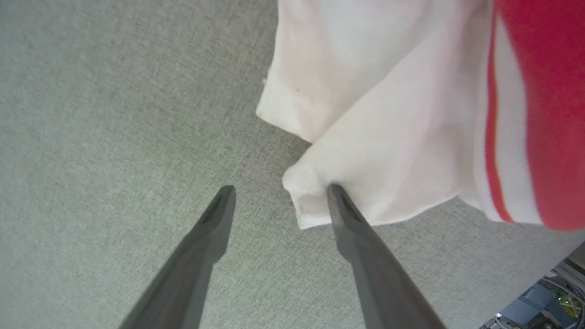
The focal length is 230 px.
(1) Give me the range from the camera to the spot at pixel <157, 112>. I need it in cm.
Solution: Close to 11.0 cm.
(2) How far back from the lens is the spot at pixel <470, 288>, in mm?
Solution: About 131 mm.
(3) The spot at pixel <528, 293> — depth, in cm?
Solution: It's about 13.4 cm away.
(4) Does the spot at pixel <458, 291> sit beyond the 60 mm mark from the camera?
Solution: yes
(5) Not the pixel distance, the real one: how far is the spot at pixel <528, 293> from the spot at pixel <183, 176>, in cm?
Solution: Somewhere around 22.2 cm.
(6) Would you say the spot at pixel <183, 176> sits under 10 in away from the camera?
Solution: yes
